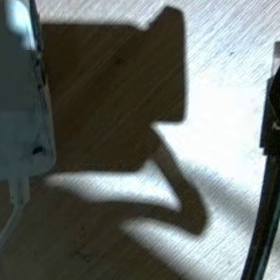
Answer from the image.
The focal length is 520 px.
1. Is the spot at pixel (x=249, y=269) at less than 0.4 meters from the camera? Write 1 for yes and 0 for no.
1
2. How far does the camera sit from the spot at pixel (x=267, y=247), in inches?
8.8 inches from the camera.
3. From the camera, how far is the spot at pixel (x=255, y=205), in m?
About 0.221 meters from the camera.
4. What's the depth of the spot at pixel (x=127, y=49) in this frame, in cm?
The depth is 19.7 centimeters.
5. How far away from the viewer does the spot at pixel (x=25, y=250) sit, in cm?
Estimated at 20.9 centimeters.
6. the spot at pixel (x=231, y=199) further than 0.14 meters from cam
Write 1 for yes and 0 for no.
1
